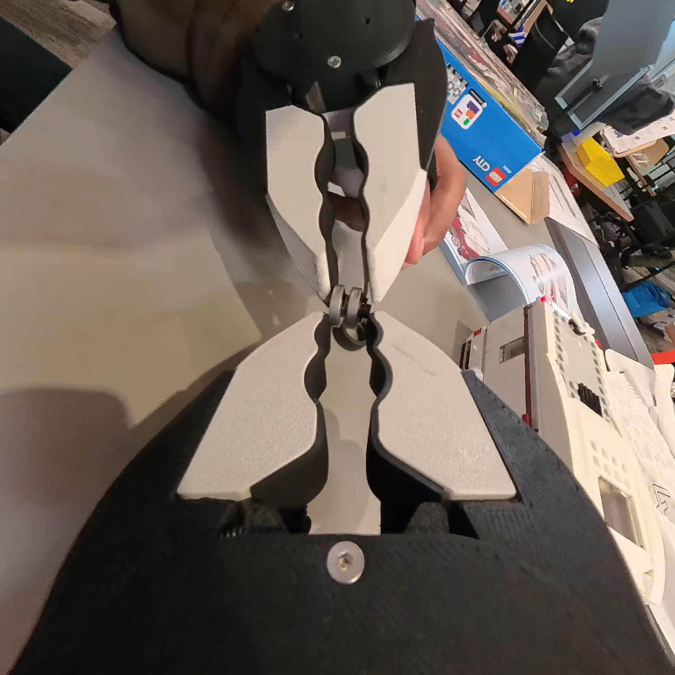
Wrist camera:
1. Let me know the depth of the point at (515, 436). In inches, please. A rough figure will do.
3
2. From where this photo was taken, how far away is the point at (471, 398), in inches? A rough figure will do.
3
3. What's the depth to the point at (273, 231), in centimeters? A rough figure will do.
23
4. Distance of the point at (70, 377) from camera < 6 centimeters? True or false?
False.
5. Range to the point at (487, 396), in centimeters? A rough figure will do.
8
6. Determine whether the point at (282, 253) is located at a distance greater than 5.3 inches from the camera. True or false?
True.
